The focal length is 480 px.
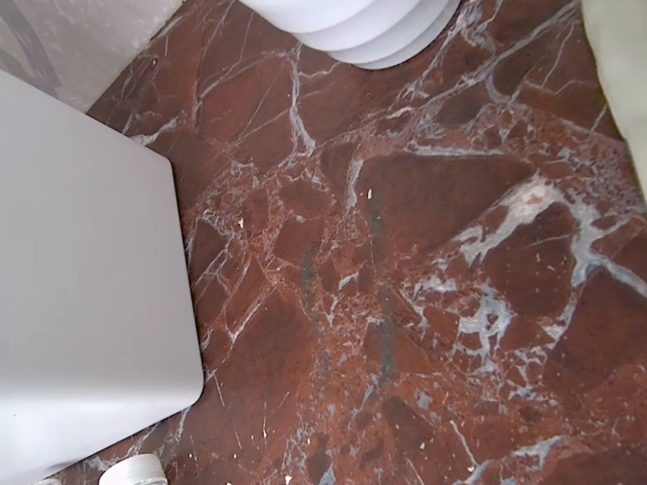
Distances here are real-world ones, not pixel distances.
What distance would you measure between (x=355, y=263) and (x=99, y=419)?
177 mm

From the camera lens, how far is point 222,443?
30.7 cm

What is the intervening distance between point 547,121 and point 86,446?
1.148 feet

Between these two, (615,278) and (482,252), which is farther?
(482,252)

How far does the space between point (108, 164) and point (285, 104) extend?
132 mm

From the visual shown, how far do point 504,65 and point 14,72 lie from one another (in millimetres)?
491

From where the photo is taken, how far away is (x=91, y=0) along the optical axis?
18.05 inches

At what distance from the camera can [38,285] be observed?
0.250m

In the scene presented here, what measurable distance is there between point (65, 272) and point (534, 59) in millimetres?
274

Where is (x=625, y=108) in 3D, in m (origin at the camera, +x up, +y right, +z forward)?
(0.053, 0.126, 0.214)

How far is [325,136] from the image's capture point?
31.5 cm

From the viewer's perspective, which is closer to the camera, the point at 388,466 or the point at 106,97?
the point at 388,466

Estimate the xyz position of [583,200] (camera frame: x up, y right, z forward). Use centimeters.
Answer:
(1.8, 11.5, 22.5)

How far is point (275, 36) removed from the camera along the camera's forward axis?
36.4cm

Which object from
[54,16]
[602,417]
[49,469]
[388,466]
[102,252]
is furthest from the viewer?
[54,16]

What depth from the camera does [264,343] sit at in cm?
30.6

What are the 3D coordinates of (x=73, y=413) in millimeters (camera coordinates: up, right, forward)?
(-88, -139, 259)

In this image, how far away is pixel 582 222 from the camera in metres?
0.223

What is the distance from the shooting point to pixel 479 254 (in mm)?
244

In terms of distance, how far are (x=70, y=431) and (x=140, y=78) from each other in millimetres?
312

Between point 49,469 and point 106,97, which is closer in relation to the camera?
point 49,469

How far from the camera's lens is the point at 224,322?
32.9cm

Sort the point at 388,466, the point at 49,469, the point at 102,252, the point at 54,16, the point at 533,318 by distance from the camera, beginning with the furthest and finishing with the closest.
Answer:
the point at 54,16, the point at 49,469, the point at 102,252, the point at 388,466, the point at 533,318
